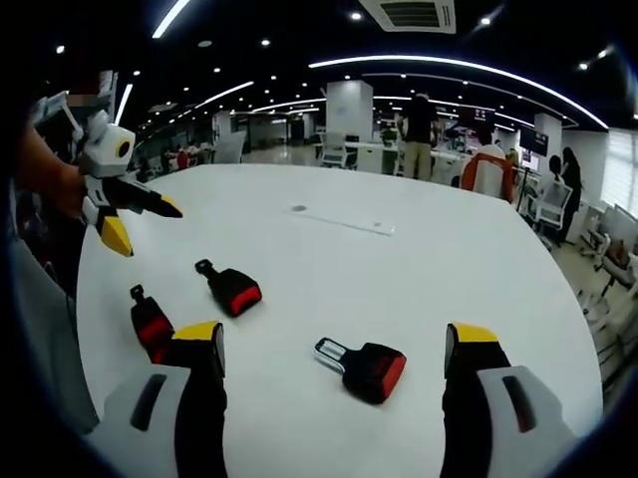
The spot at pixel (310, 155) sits 519.4 cm from the camera.
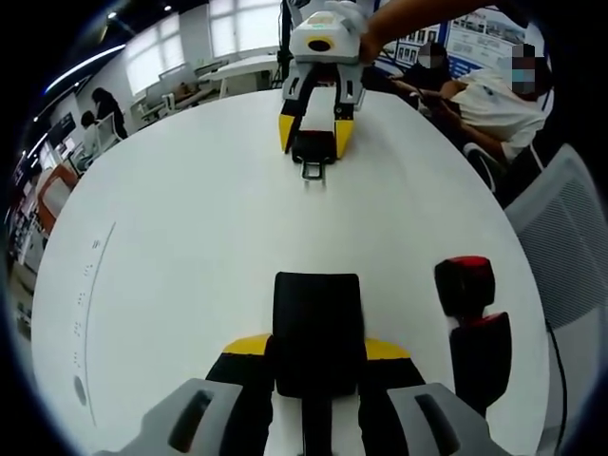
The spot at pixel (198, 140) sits 26.7 cm from the camera.
